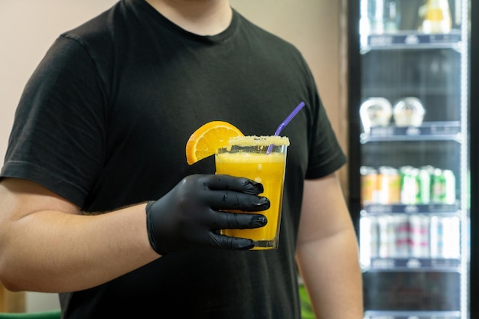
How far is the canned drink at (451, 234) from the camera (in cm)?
328.9
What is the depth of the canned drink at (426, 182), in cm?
325.8
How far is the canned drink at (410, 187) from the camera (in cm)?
326.0
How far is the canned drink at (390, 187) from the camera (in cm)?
327.0
